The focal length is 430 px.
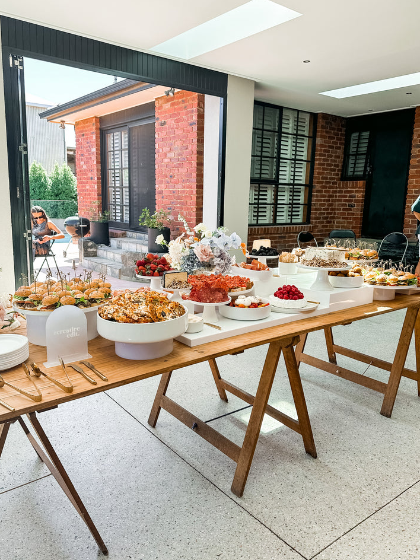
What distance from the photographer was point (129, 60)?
4349mm

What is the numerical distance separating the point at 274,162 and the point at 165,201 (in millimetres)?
1956

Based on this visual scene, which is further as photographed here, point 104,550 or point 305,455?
point 305,455

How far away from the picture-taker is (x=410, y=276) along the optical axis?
2632 mm

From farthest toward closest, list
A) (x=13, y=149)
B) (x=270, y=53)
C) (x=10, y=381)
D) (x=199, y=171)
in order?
(x=199, y=171)
(x=270, y=53)
(x=13, y=149)
(x=10, y=381)

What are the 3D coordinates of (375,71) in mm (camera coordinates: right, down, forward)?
(1916, -2420, 5005)

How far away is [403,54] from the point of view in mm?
4412

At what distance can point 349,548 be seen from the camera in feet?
5.22

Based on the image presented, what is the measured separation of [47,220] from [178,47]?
3.51m

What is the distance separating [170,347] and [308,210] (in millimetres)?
6722

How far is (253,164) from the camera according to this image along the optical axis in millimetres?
6788

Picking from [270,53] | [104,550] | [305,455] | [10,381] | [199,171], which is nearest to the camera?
[10,381]

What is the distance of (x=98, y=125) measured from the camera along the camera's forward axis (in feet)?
28.8

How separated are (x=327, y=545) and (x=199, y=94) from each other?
17.8 feet

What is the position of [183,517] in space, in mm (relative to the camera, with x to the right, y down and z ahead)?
(-107, 959, 1722)

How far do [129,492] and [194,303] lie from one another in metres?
0.87

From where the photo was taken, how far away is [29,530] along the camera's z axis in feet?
5.34

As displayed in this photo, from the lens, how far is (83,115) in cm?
875

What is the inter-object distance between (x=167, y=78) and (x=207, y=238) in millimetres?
3032

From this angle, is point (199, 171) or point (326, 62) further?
point (199, 171)

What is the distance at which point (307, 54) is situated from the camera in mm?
4448

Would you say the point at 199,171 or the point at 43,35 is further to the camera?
the point at 199,171

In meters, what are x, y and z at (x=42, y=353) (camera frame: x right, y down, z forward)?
(-0.59, 0.26, 1.48)
